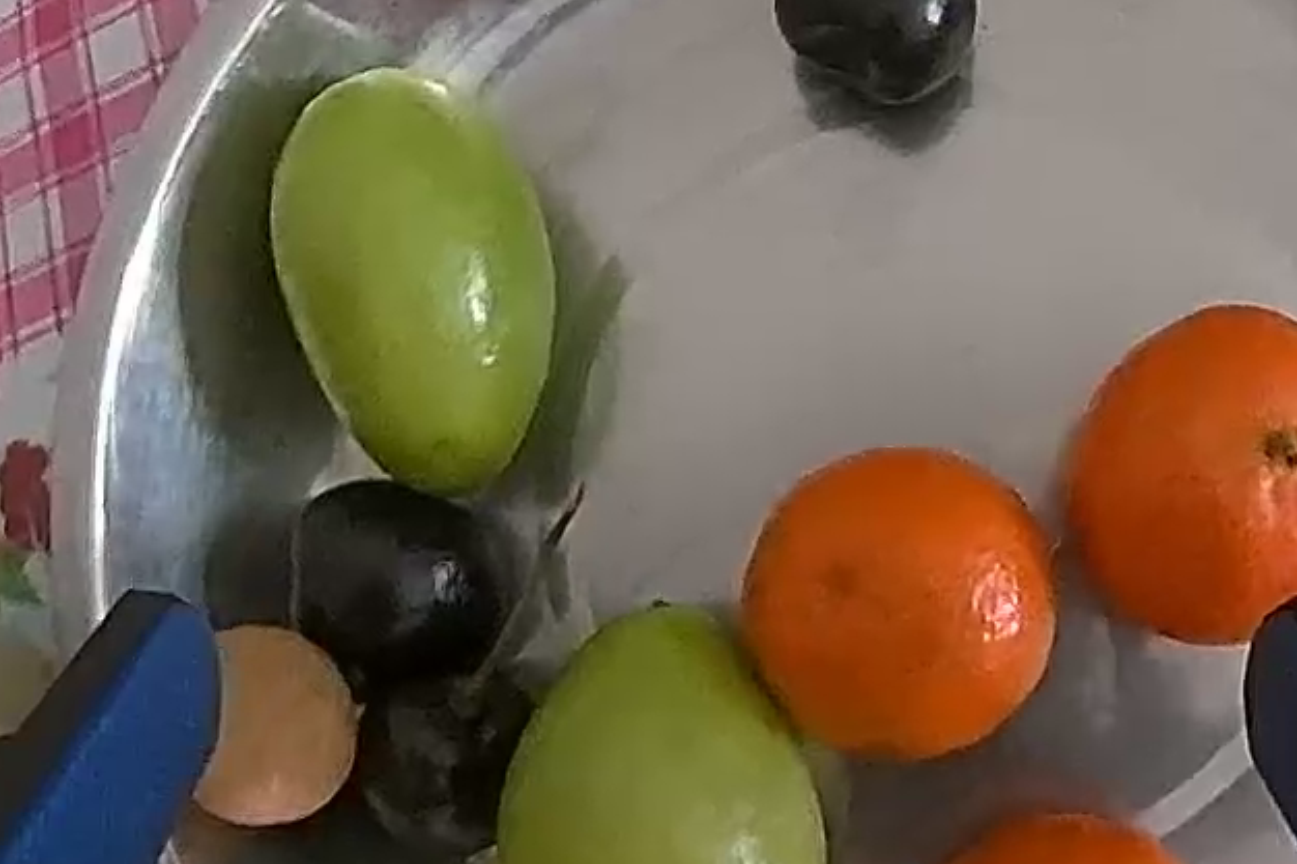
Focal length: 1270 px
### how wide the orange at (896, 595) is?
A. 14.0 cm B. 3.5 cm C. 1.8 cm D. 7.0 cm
B

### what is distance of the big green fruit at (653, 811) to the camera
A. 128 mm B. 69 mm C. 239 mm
A

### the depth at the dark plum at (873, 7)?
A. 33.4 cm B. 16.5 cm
B

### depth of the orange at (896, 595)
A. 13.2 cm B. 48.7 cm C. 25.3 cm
A

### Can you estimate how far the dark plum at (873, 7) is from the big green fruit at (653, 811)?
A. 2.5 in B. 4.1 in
B

